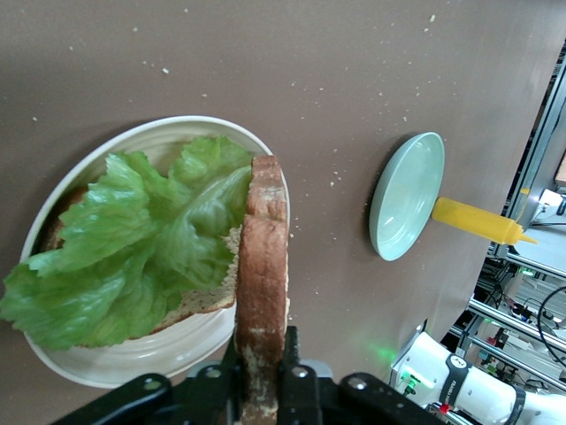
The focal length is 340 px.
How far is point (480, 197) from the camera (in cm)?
98.4
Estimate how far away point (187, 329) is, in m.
0.291
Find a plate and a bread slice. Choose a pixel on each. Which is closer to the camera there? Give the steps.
Plate: at (409, 181), depth: about 53.8 cm
Bread slice: at (262, 307), depth: about 12.1 cm
Comparison: 12.1 < 53.8
Answer: bread slice
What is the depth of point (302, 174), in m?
0.347
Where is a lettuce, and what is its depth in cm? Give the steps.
Position in the image: (144, 243)
Edges: (55, 349), (230, 141)
Size in the image = sqrt((230 - 55)^2 + (349 - 141)^2) = 272 px
Actual size: about 16.3 cm
Distance = focal length * actual size / size in the image = 340 * 16.3 / 272 = 20.4 cm
